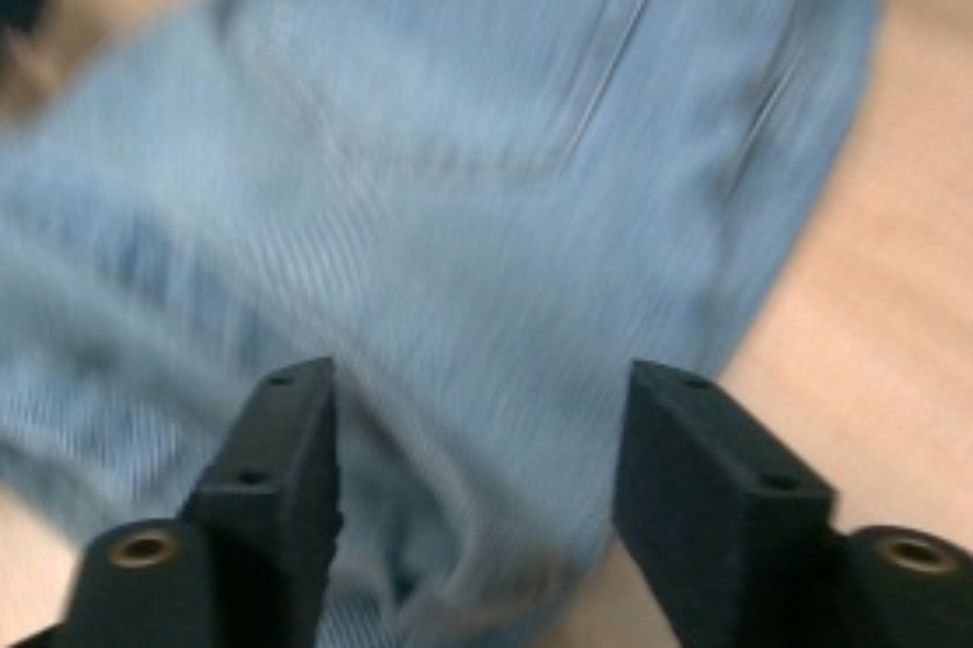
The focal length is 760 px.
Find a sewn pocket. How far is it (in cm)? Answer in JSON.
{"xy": [439, 64], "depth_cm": 21.2}
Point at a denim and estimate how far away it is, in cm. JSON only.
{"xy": [449, 176], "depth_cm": 19.9}
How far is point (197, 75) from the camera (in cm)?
20.7
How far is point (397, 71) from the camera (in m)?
0.21
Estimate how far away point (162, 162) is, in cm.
19.3
